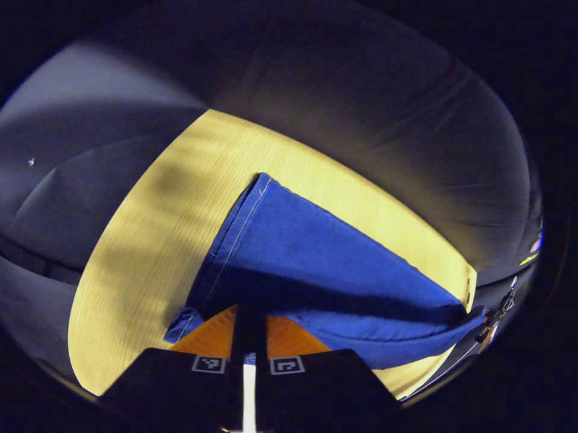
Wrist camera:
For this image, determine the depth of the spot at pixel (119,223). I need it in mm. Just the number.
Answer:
128
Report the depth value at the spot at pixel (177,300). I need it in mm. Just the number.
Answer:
128
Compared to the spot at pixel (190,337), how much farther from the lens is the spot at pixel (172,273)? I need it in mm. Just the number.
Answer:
63
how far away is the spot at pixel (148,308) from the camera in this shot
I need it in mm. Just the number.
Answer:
115
